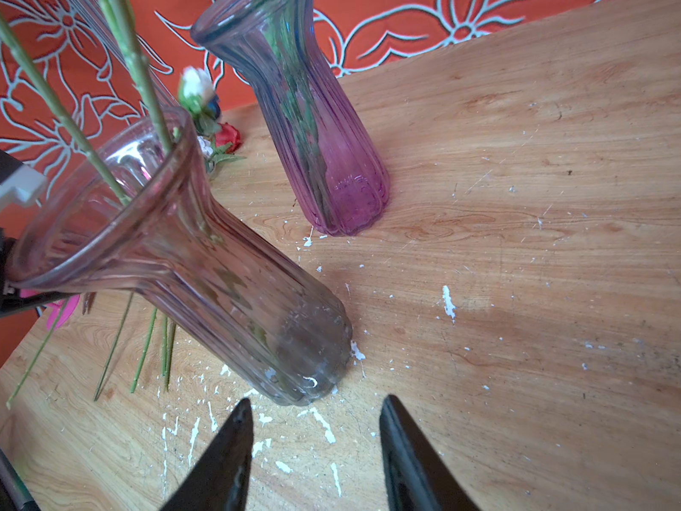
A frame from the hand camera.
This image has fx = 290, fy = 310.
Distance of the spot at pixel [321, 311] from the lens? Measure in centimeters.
22.6 centimeters.

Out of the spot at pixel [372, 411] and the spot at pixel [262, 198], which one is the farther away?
The spot at pixel [262, 198].

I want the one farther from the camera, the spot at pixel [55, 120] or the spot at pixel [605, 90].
The spot at pixel [55, 120].

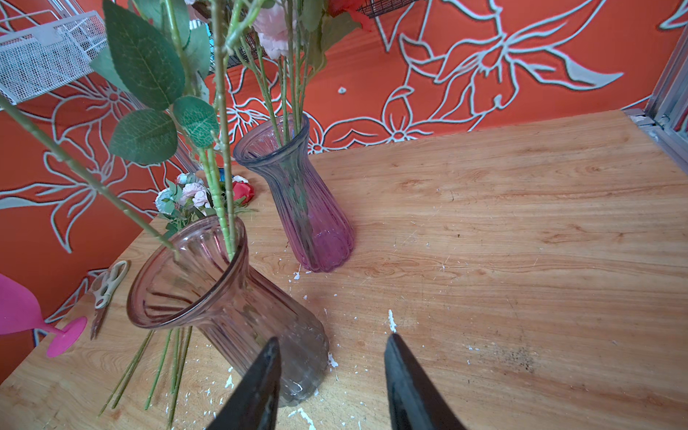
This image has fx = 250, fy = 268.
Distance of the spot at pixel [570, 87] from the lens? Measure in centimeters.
48.7 centimeters.

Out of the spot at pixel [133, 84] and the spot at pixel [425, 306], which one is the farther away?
The spot at pixel [425, 306].

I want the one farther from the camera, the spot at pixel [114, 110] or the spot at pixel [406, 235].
The spot at pixel [114, 110].

